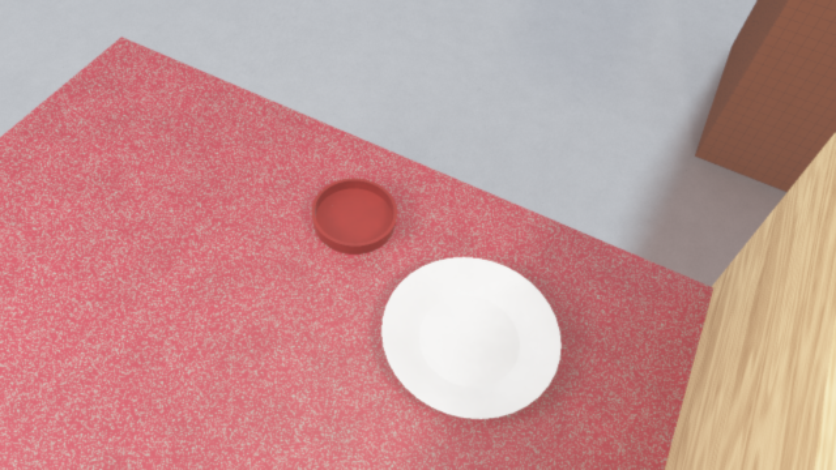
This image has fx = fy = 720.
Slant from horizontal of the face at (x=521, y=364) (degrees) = 18
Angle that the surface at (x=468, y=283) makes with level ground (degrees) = 22
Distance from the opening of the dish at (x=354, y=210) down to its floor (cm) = 2
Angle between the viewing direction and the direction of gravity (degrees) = 36
